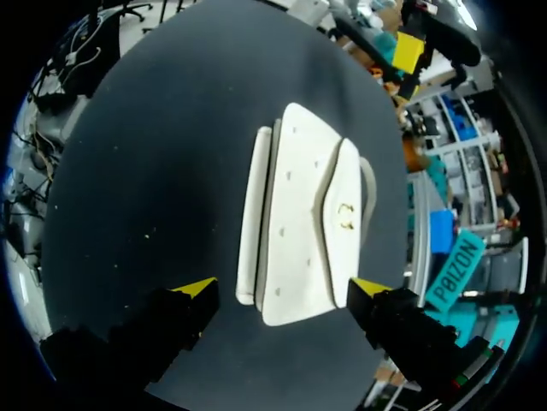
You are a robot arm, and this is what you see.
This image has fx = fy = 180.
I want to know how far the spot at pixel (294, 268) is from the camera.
Around 139 mm
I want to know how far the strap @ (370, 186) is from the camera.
Around 315 mm
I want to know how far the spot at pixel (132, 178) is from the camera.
Around 123 mm
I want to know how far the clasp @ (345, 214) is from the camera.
Around 182 mm
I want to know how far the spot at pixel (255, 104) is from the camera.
Around 201 mm
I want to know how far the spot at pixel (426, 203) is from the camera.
Around 646 mm
